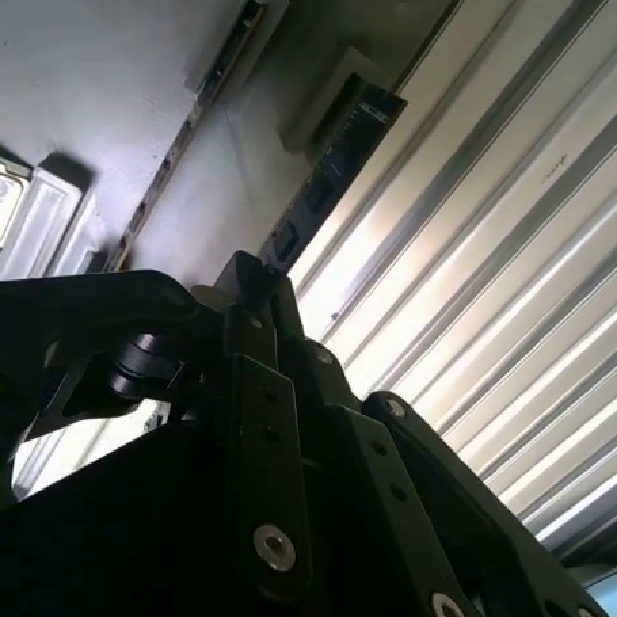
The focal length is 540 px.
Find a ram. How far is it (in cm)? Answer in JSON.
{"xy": [336, 171], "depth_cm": 13.7}
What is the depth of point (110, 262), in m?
0.207
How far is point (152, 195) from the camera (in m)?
0.196
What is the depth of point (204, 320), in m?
0.116
